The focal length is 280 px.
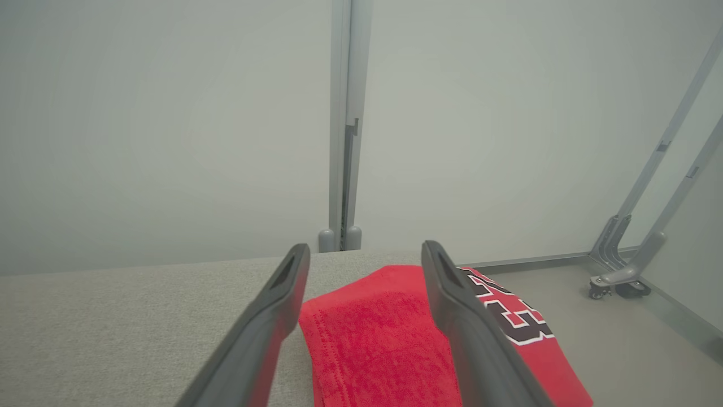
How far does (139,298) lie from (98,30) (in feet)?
1.450

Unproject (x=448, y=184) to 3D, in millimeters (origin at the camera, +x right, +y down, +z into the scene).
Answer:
(221, -106, 703)

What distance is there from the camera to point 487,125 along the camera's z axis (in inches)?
25.16

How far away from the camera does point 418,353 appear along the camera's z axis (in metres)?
0.187

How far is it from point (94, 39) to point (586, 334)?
4.293 feet

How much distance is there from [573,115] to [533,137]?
0.110m

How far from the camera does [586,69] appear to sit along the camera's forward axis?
61.4 centimetres

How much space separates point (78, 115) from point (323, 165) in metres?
0.436

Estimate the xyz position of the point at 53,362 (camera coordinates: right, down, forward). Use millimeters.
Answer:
(-251, 111, 215)

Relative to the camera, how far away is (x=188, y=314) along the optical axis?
0.275m

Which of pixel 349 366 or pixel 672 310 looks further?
pixel 672 310

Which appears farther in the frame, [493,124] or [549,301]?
[549,301]

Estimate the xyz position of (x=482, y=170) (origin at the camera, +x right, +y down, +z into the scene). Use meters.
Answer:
(0.307, -0.140, 0.702)

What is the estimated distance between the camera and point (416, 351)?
0.619 feet

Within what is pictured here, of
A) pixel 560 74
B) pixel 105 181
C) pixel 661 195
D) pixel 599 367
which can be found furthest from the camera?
pixel 661 195

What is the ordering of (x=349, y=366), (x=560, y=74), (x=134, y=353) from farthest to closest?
(x=560, y=74)
(x=134, y=353)
(x=349, y=366)

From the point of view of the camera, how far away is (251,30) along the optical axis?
18.22 inches

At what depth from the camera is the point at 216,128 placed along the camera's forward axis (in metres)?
0.524

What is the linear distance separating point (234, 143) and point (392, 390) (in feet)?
1.722

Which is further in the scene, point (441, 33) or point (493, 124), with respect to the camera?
point (493, 124)

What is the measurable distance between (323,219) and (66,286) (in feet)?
1.488

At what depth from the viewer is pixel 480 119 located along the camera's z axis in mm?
630

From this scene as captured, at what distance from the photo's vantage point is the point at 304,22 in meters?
0.474
